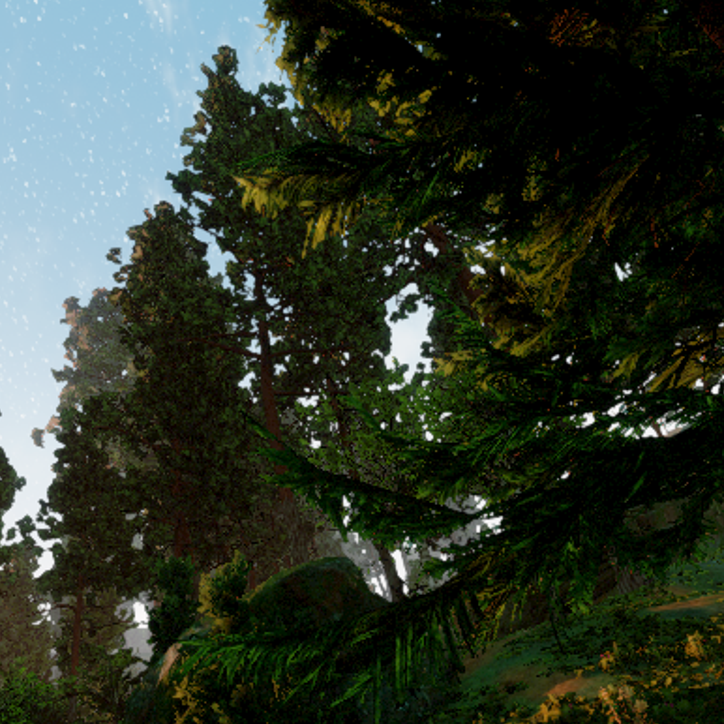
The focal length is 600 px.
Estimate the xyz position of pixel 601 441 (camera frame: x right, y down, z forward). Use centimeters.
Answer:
(56, 19, 142)

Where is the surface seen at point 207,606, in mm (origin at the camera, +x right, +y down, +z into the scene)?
(-1933, 3060, 7088)

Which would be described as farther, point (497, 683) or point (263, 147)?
point (263, 147)

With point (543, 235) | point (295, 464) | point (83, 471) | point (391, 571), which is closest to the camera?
point (295, 464)

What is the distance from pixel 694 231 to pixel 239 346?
131ft

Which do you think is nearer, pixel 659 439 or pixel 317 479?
pixel 659 439

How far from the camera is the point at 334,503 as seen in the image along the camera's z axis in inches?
64.9

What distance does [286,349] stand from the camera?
136ft

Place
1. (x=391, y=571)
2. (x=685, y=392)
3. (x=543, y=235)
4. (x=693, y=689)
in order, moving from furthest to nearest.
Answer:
1. (x=391, y=571)
2. (x=693, y=689)
3. (x=543, y=235)
4. (x=685, y=392)

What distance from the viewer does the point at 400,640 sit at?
1.00m

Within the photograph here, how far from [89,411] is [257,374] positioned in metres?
11.4

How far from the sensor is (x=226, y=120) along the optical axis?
44.1 meters

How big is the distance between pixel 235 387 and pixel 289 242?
10.8 metres

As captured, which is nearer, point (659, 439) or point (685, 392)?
point (659, 439)

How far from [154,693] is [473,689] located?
7.89 metres

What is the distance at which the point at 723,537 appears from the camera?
36509mm

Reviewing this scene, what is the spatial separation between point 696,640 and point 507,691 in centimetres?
402

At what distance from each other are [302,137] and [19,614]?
60.2 metres

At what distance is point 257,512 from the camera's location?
57917 millimetres

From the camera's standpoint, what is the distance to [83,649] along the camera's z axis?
38.8 meters

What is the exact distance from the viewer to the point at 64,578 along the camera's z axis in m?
39.4

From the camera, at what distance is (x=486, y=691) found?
1302 cm

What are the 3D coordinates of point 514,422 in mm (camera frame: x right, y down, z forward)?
(340, 143, 1345)
